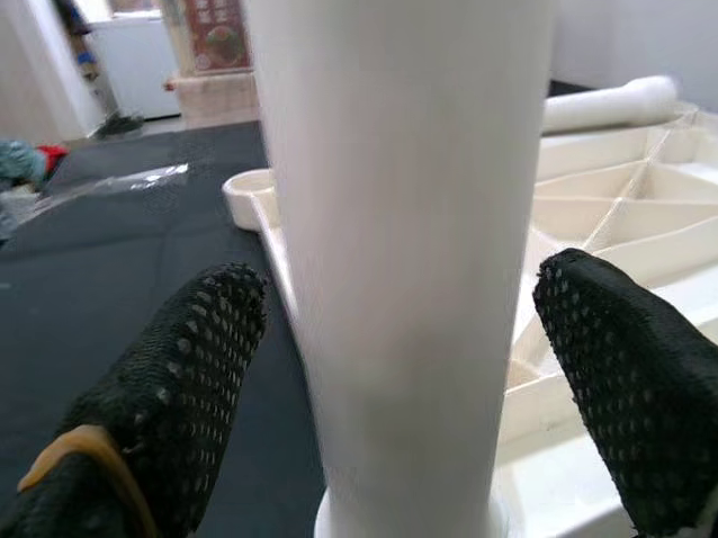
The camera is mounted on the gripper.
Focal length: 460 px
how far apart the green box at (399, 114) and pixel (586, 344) I can't find the green box in this picture.
